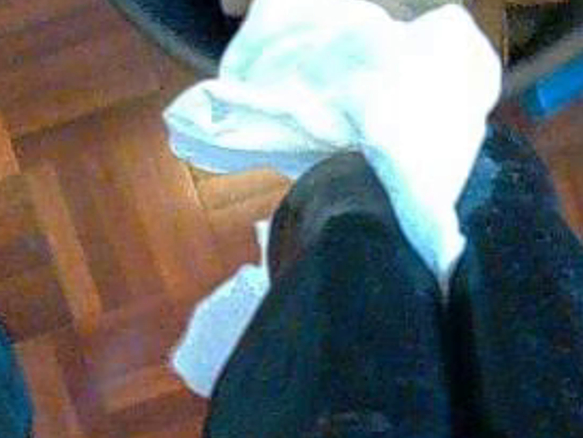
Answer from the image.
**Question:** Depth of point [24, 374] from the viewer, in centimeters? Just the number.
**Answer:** 68.6

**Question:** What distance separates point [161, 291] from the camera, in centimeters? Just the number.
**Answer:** 67.2

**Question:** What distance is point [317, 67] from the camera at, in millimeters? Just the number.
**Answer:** 82

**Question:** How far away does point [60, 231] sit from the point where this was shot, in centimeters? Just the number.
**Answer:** 68.3

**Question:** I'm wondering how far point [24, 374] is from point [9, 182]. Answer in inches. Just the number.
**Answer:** 5.8

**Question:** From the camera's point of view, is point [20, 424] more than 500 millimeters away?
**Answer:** yes

